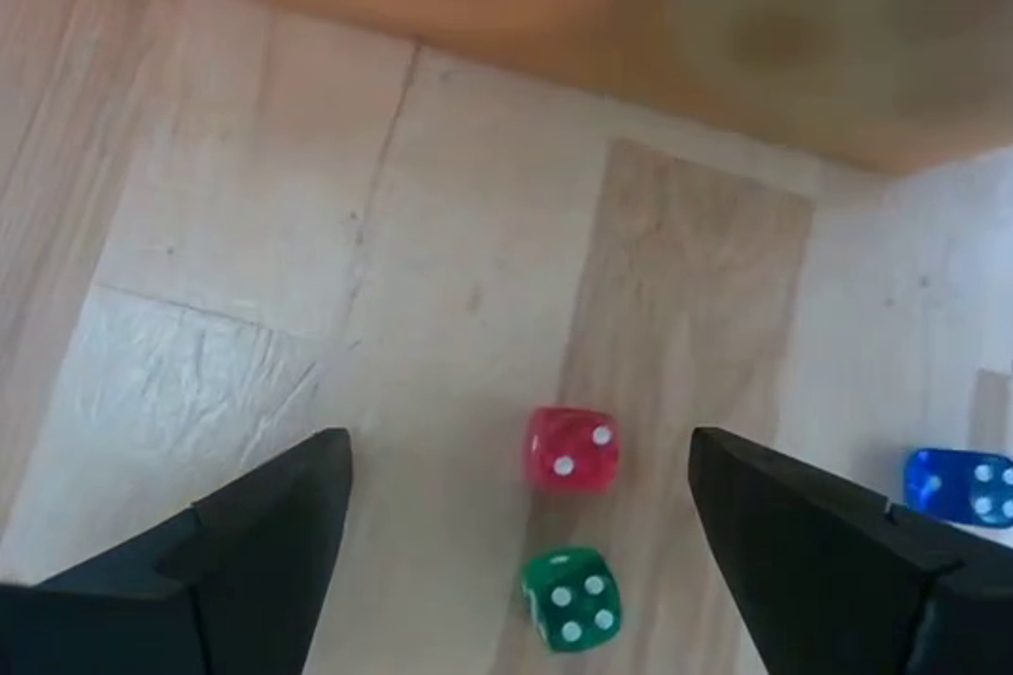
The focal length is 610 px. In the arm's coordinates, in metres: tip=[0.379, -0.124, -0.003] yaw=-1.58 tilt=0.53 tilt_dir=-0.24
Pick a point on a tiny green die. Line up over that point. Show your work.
Tiny green die: pixel (567, 581)
Spot straight below the gripper: (529, 449)
Error right in the image: about 0.005 m
Error up in the image: about -0.022 m
Image right, in the arm's axes = (cos(yaw), sin(yaw)) = (cos(-1.58), sin(-1.58)) = (-0.009, -1.000)
Image up, in the arm's axes = (-sin(yaw), cos(yaw)) = (1.000, -0.009)
Move = error right * image right + error up * image up = 0.005 * (-0.009, -1.000) + (-0.022) * (1.000, -0.009) = (-0.022, -0.005) m
Goal = tip + move = (0.379, -0.124) + (-0.022, -0.005) = (0.357, -0.129) m
Length of the move = sqrt((-0.022)^2 + (-0.005)^2) = 0.023 m
Lined up before moving (within 0.02 m)? 0.023 >= 0.02, so no
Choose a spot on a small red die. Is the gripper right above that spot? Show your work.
Small red die: pixel (571, 450)
Spot straight below the gripper: (529, 449)
Error right in the image: about 0.006 m
Error up in the image: about -0.001 m
Image right, in the arm's axes = (cos(yaw), sin(yaw)) = (cos(-1.58), sin(-1.58)) = (-0.009, -1.000)
Image up, in the arm's axes = (-sin(yaw), cos(yaw)) = (1.000, -0.009)
Move = error right * image right + error up * image up = 0.006 * (-0.009, -1.000) + (-0.001) * (1.000, -0.009) = (-0.001, -0.006) m
Goal = tip + move = (0.379, -0.124) + (-0.001, -0.006) = (0.378, -0.130) m
Length of the move = sqrt((-0.001)^2 + (-0.006)^2) = 0.006 m
Lined up (within 0.02 m)? 0.006 < 0.02, so yes
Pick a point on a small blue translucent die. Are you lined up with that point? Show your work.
Small blue translucent die: pixel (966, 486)
Spot straight below the gripper: (529, 449)
Error right in the image: about 0.083 m
Error up in the image: about -0.008 m
Image right, in the arm's axes = (cos(yaw), sin(yaw)) = (cos(-1.58), sin(-1.58)) = (-0.009, -1.000)
Image up, in the arm's axes = (-sin(yaw), cos(yaw)) = (1.000, -0.009)
Move = error right * image right + error up * image up = 0.083 * (-0.009, -1.000) + (-0.008) * (1.000, -0.009) = (-0.009, -0.083) m
Goal = tip + move = (0.379, -0.124) + (-0.009, -0.083) = (0.370, -0.207) m
Length of the move = sqrt((-0.009)^2 + (-0.083)^2) = 0.083 m
Lined up (within 0.02 m)? 0.083 >= 0.02, so no
